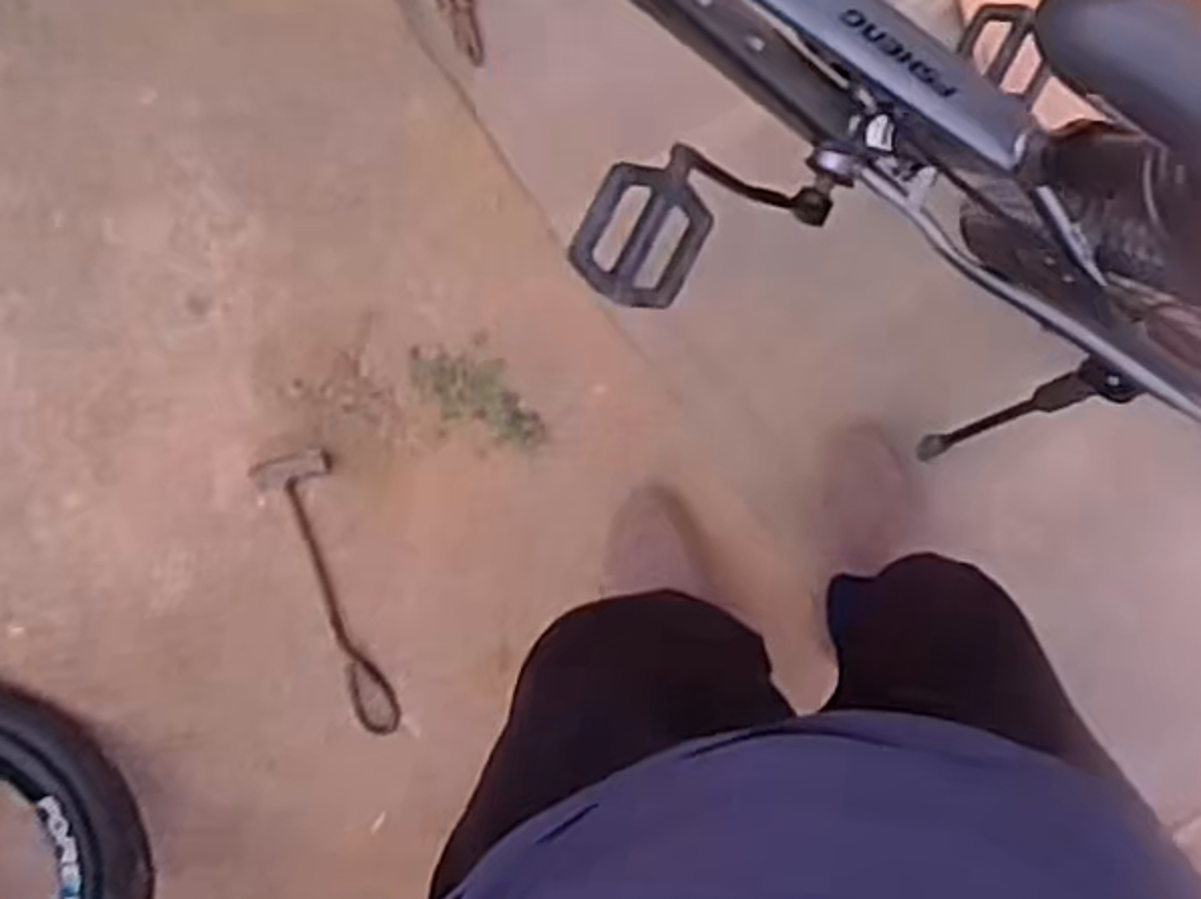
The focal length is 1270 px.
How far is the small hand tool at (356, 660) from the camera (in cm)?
130.4
